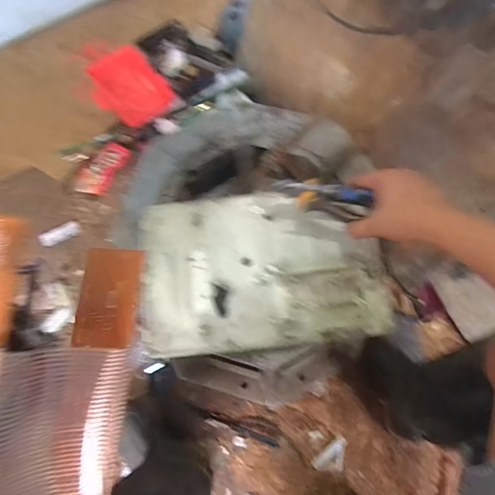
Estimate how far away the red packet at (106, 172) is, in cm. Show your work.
Endpoints: (120, 144), (83, 193)
Physical size ~ 15.9 cm
Size in the image = sqrt((120 - 83)**2 + (193 - 144)**2) = 61 px
Focal length ~ 380 px
Depth = focal length * physical size / size in the image = 380 * 15.9 / 61 = 99.0 cm
